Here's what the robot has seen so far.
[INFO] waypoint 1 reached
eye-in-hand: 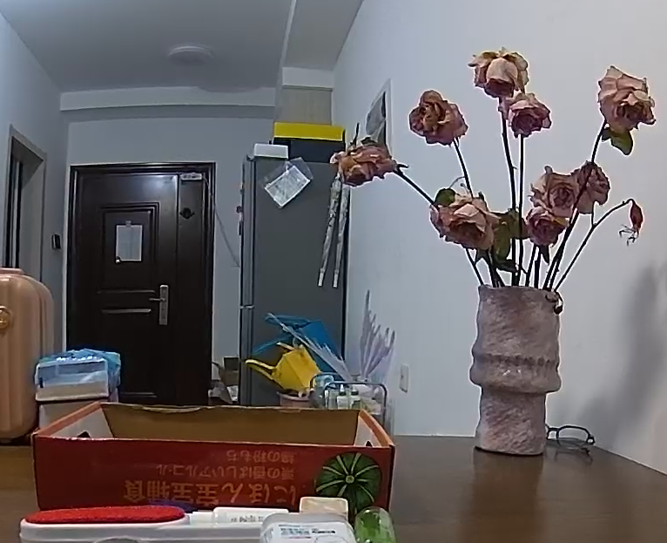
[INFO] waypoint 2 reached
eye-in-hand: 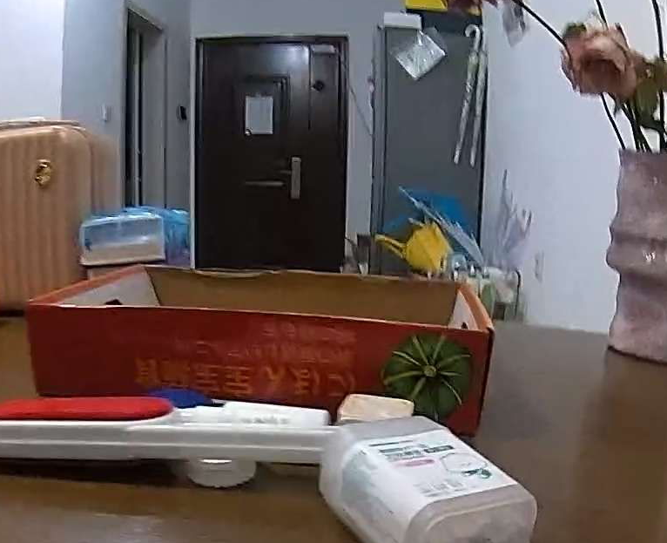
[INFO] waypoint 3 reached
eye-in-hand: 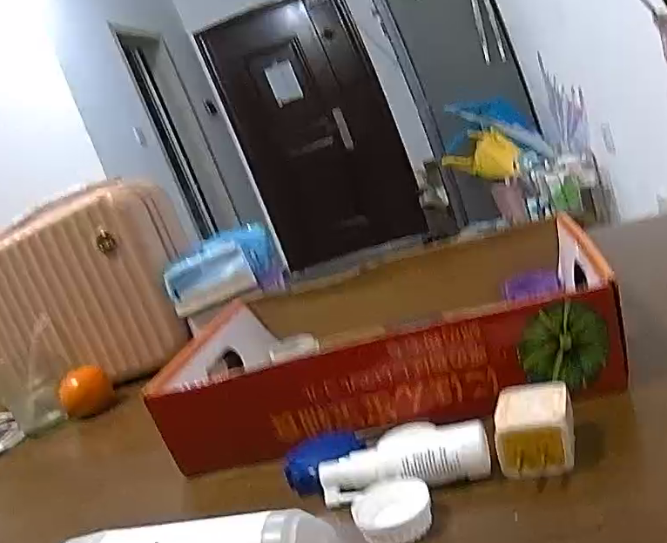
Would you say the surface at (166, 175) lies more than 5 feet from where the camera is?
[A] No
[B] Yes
B
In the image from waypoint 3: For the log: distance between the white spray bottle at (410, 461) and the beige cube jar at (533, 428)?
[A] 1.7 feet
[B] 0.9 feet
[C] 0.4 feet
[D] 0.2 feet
D
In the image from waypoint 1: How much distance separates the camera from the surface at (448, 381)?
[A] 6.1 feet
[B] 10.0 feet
A
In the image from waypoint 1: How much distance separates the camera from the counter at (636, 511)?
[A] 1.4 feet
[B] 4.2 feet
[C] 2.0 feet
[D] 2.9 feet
C
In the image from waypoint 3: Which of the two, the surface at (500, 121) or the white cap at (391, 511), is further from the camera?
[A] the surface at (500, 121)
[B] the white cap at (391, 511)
A
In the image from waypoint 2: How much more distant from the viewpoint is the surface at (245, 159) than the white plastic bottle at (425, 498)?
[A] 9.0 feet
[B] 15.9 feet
B
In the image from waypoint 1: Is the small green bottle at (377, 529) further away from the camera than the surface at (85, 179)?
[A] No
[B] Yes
A
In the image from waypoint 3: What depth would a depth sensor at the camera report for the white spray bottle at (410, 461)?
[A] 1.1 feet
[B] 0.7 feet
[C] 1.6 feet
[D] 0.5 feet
A
